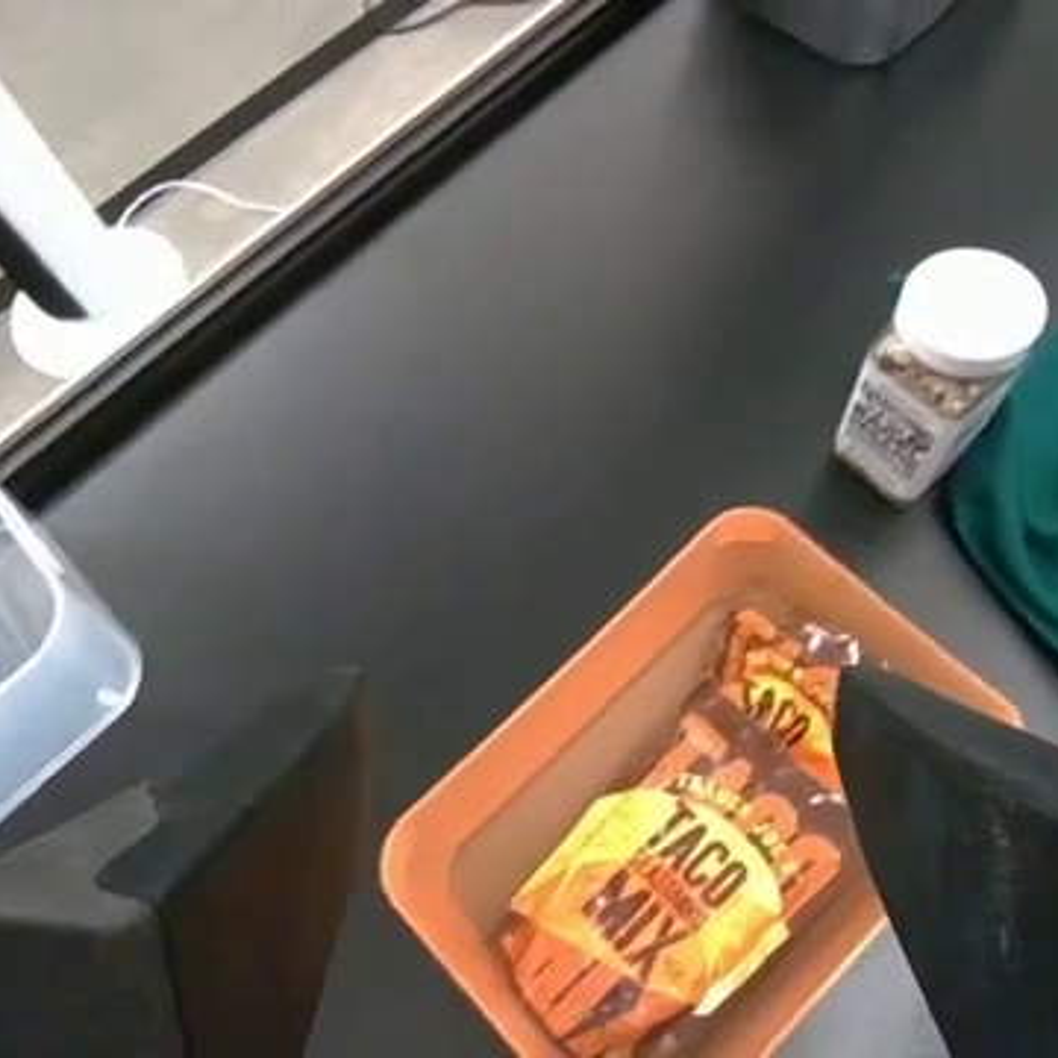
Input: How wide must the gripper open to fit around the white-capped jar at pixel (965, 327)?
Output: Best guess: 0.049 meters.
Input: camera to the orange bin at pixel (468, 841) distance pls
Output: The depth is 0.356 meters.
